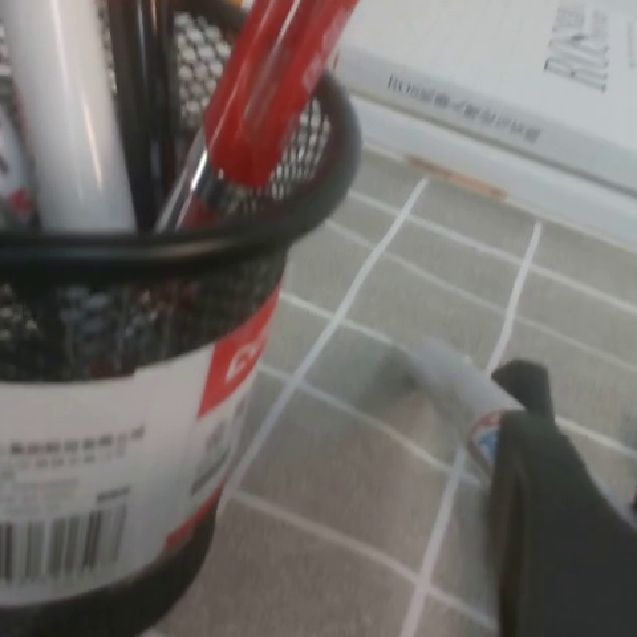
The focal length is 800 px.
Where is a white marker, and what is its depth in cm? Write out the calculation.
Position in the image: (53, 36)
Opposite edges: (24, 124), (112, 106)
Span in the image = √((112 − 24)² + (124 − 106)²) = 90 px
Physical span ≈ 1.4 cm
Depth = focal length × physical span / span in the image = 800 × 1.4 / 90 = 12.4 cm
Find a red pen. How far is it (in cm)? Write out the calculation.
Position in the image: (287, 43)
Opposite edges: (214, 93), (292, 132)
Span in the image = √((292 − 214)² + (132 − 93)²) = 87 px
Physical span ≈ 1.4 cm
Depth = focal length × physical span / span in the image = 800 × 1.4 / 87 = 12.9 cm
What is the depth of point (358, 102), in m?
0.327
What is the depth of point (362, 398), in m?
0.218
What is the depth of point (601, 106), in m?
0.327
